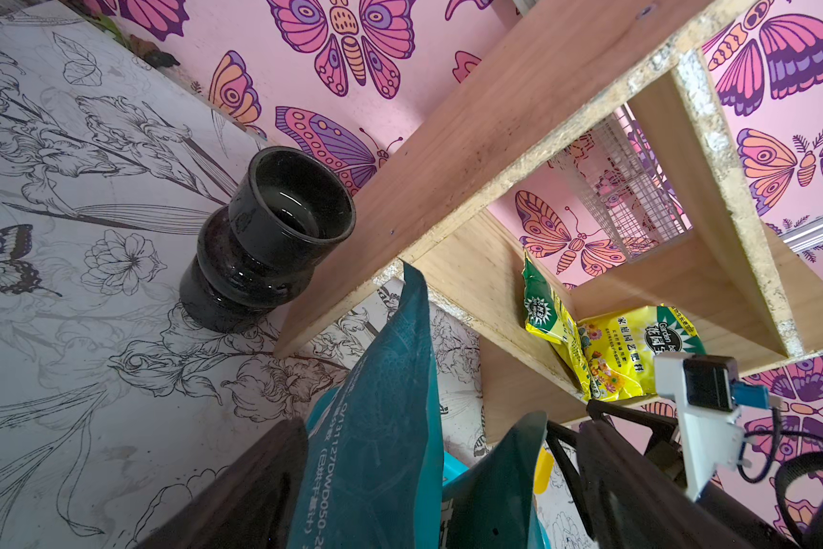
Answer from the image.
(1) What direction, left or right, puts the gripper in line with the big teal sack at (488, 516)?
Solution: Looks like right.
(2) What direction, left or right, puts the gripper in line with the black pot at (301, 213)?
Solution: Looks like left.
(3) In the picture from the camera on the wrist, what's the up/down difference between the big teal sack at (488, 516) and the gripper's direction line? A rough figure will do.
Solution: Target offset 7 centimeters down.
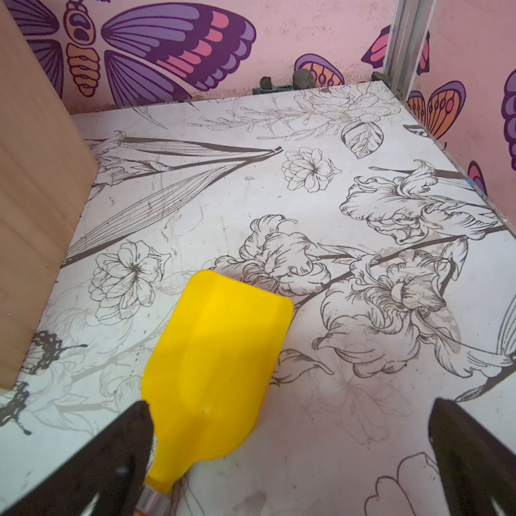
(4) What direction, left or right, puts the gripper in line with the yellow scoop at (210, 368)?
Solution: Looks like left.
